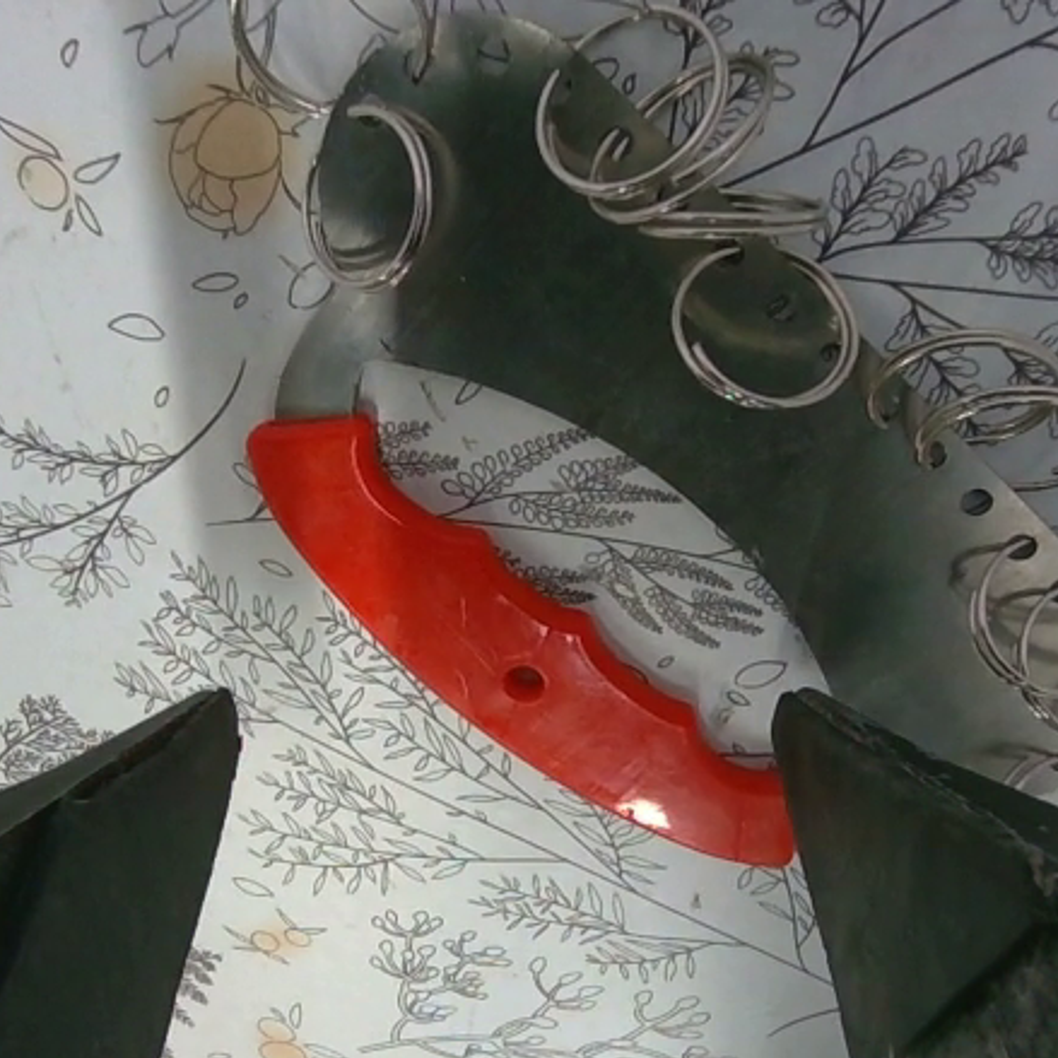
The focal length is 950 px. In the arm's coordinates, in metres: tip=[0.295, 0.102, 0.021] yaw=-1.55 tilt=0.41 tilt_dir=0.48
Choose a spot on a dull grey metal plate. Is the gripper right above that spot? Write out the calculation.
Dull grey metal plate: pixel (533, 300)
Going straight down, the gripper lands at: (522, 663)
Offset right in the image ≈ 0.001 m
Offset up in the image ≈ 0.060 m
Image right, in the arm's axes = (cos(yaw), sin(yaw)) = (cos(-1.55), sin(-1.55)) = (0.021, -1.000)
Image up, in the arm's axes = (-sin(yaw), cos(yaw)) = (1.000, 0.021)
Move = offset right × image right + offset up × image up = 0.001 × (0.021, -1.000) + 0.060 × (1.000, 0.021) = (0.060, 0.000) m
Goal = tip + move = (0.295, 0.102) + (0.060, 0.000) = (0.355, 0.102) m
Length of the move = √(0.060² + 0.000²) = 0.060 m
Lined up (within 0.02 m)? 0.060 ≥ 0.02, so no
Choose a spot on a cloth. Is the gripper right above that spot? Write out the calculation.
Cloth: pixel (30, 283)
Going straight down, the gripper lands at: (522, 663)
Offset right in the image ≈ -0.078 m
Offset up in the image ≈ 0.061 m
Image right, in the arm's axes = (cos(yaw), sin(yaw)) = (cos(-1.55), sin(-1.55)) = (0.021, -1.000)
Image up, in the arm's axes = (-sin(yaw), cos(yaw)) = (1.000, 0.021)
Move = offset right × image right + offset up × image up = -0.078 × (0.021, -1.000) + 0.061 × (1.000, 0.021) = (0.059, 0.079) m
Goal = tip + move = (0.295, 0.102) + (0.059, 0.079) = (0.354, 0.181) m
Length of the move = √(0.059² + 0.079²) = 0.099 m
Lined up (within 0.02 m)? 0.099 ≥ 0.02, so no
